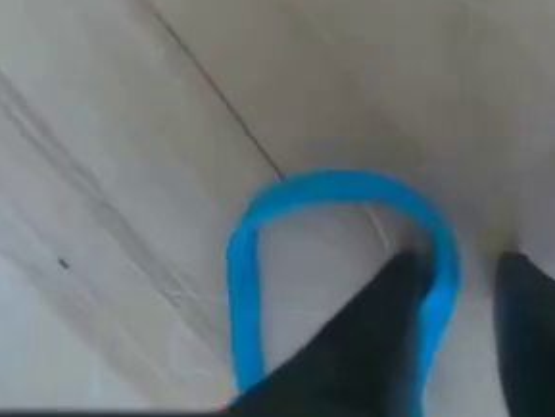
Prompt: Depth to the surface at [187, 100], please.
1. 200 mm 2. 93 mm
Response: 2. 93 mm

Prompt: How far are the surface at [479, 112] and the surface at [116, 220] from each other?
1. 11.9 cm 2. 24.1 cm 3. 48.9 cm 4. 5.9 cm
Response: 4. 5.9 cm

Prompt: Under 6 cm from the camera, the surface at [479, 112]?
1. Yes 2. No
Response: 2. No

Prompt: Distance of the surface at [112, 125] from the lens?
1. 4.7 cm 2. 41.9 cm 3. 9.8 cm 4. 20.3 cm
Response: 3. 9.8 cm

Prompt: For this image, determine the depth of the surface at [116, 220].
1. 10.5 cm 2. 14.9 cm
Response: 1. 10.5 cm

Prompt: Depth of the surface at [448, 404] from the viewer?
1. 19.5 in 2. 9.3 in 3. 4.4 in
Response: 3. 4.4 in

